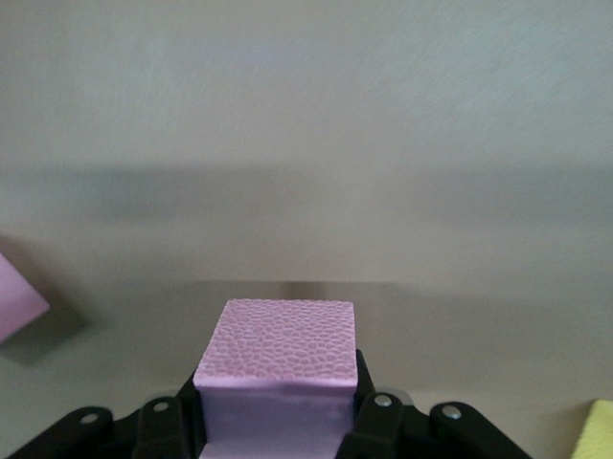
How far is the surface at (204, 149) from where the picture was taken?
20 centimeters
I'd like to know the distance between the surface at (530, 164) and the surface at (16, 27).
28 centimeters
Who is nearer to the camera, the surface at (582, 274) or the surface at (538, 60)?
the surface at (538, 60)
